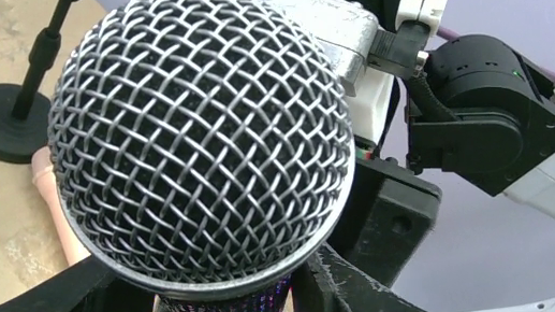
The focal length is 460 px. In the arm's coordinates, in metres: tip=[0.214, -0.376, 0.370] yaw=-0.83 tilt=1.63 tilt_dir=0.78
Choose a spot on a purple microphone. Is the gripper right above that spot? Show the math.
Purple microphone: at (202, 130)
Going straight down, the gripper lands: below the image
Gap right in the image ~ -0.039 m
Gap up in the image ~ -0.037 m, ignoring height (the point only appears above the landing spot because of the viewpoint)
Image right, in the arm's axes = (cos(yaw), sin(yaw)) = (cos(-0.83), sin(-0.83)) = (0.675, -0.738)
Image up, in the arm's axes = (-sin(yaw), cos(yaw)) = (0.738, 0.675)
Move = gap right * image right + gap up * image up = -0.039 * (0.675, -0.738) + (-0.037) * (0.738, 0.675) = (-0.054, 0.004) m
Target = tip + move = (0.214, -0.376) + (-0.054, 0.004) = (0.160, -0.372) m
Distance to move = sqrt((-0.054)**2 + 0.004**2) = 0.054 m
Lined up (within 0.02 m)? 0.054 >= 0.02, so no
